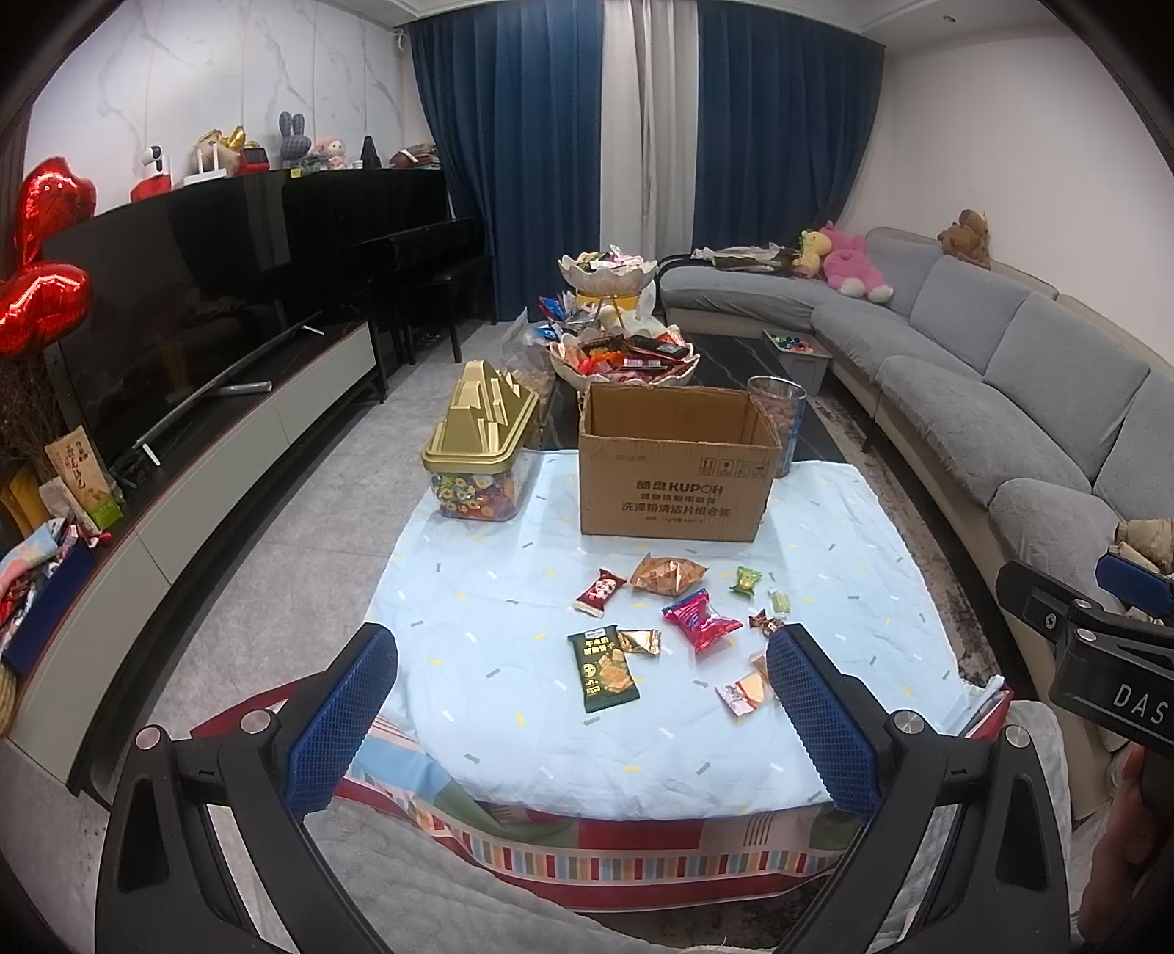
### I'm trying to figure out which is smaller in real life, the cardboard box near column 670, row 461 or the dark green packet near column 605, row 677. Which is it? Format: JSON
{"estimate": "dark green packet"}

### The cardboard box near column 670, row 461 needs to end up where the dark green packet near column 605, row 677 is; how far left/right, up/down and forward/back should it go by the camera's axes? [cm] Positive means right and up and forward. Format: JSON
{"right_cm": -7.6, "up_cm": -21.3, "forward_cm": -8.7}

